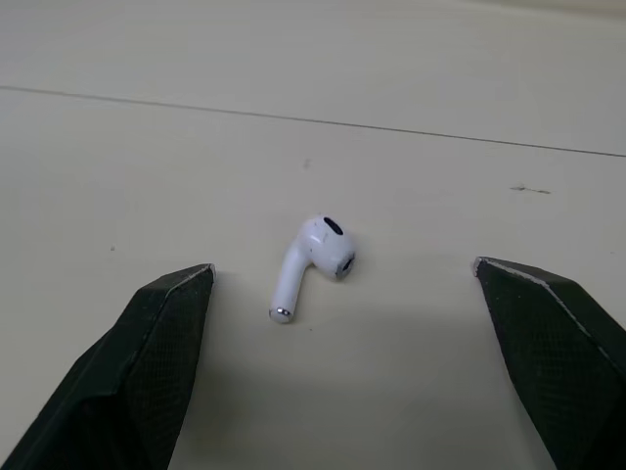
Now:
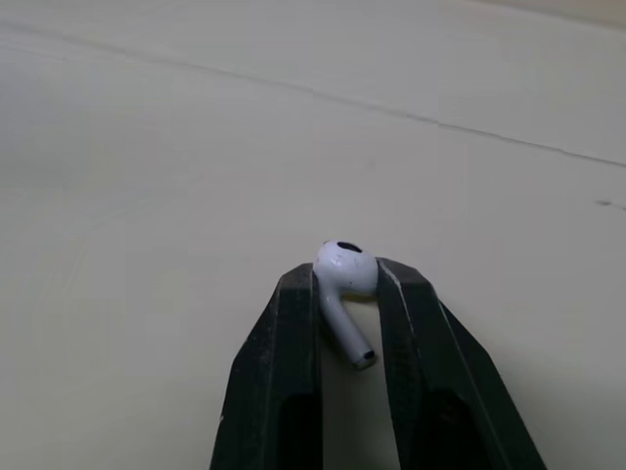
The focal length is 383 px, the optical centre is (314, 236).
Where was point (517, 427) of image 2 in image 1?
on the gripper
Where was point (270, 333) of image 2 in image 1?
on the gripper
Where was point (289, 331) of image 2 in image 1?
on the gripper
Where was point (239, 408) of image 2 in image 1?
on the gripper
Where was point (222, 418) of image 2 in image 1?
on the gripper
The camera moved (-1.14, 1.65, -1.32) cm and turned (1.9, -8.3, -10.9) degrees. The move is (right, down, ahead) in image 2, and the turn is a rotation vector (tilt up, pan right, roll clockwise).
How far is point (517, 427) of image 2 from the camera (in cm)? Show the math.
Same point in image 1: it moves with the camera, so can't triangulate
Depth ≈ 5.6 cm
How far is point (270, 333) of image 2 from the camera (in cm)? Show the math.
Same point in image 1: it moves with the camera, so can't triangulate
Depth ≈ 6.9 cm
